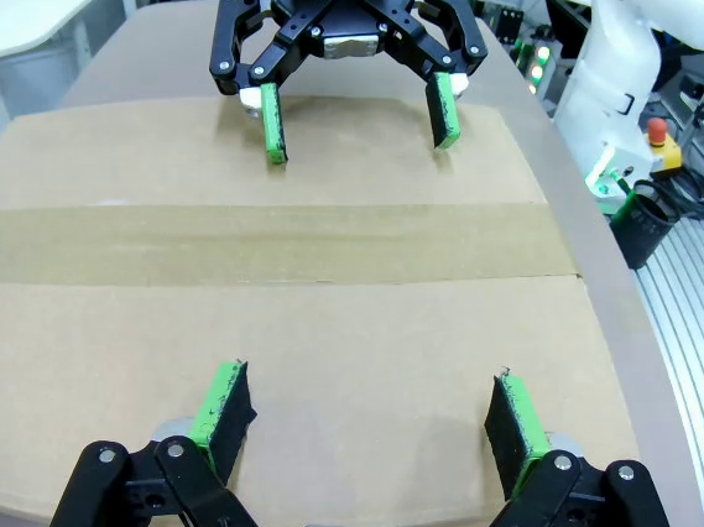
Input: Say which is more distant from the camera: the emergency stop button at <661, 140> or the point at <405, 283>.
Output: The emergency stop button at <661, 140>
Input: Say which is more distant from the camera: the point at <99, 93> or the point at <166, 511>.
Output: The point at <99, 93>
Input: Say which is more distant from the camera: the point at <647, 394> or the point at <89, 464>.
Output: The point at <647, 394>
